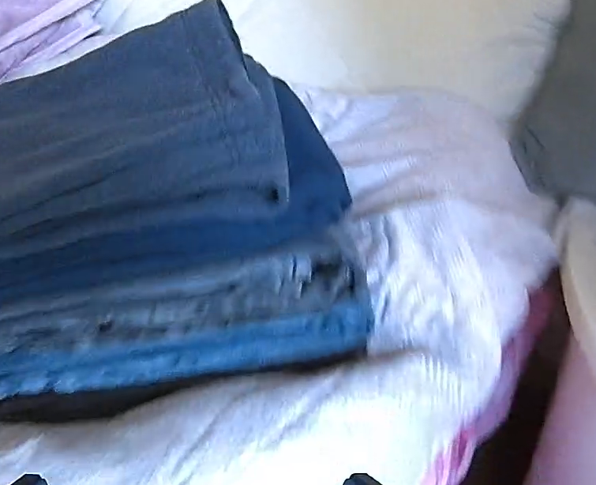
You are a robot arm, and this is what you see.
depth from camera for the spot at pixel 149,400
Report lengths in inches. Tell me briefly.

About 14.7 inches.

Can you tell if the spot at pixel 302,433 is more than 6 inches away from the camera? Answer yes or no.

Yes.

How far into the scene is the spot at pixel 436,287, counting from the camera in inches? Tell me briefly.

It's about 16.3 inches away.

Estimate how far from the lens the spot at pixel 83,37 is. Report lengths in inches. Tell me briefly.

I'd say 28.7 inches.

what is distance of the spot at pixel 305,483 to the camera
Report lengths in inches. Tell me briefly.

It's 12.1 inches away.

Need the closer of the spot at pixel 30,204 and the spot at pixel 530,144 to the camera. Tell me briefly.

Closer: the spot at pixel 30,204

